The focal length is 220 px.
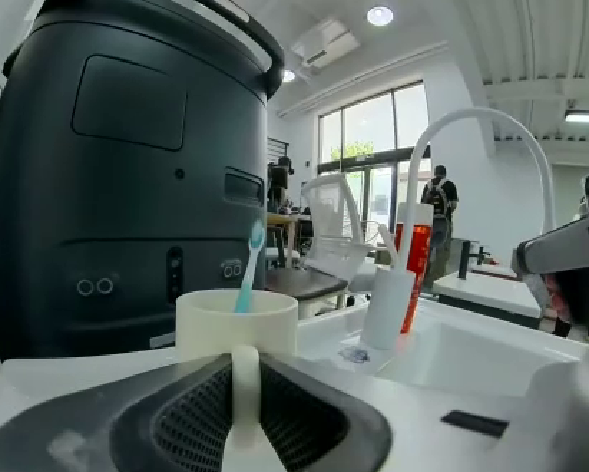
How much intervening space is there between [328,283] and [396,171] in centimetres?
529.7

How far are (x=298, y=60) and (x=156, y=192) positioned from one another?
21.914 feet

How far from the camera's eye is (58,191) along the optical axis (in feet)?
0.493

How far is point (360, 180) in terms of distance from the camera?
595.6 centimetres

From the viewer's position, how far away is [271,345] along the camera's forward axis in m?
0.109

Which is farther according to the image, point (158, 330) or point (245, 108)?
point (245, 108)

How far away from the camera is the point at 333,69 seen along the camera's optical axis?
5.250 meters

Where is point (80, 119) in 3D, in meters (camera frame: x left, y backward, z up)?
(0.242, -0.161, 0.148)

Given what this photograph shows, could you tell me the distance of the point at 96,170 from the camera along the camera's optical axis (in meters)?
0.185

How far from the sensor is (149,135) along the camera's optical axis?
9.28 inches

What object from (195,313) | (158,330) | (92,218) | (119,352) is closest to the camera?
(195,313)

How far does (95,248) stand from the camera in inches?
7.44

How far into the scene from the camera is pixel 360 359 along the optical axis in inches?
10.19

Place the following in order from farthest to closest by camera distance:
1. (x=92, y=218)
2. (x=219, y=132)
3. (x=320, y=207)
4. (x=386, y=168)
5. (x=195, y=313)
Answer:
(x=386, y=168) > (x=320, y=207) > (x=219, y=132) > (x=92, y=218) > (x=195, y=313)

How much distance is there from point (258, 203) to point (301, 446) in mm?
423

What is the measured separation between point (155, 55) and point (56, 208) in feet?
0.854

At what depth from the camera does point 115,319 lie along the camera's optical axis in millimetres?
208

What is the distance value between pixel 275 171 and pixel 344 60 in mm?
4765

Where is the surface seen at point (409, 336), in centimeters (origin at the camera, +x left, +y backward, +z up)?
(-20.0, -34.2, -16.3)

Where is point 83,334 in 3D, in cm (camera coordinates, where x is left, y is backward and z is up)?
(25.7, -17.2, -12.6)

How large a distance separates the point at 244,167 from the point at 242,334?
0.352m

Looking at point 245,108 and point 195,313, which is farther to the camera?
point 245,108

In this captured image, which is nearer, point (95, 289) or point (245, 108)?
point (95, 289)
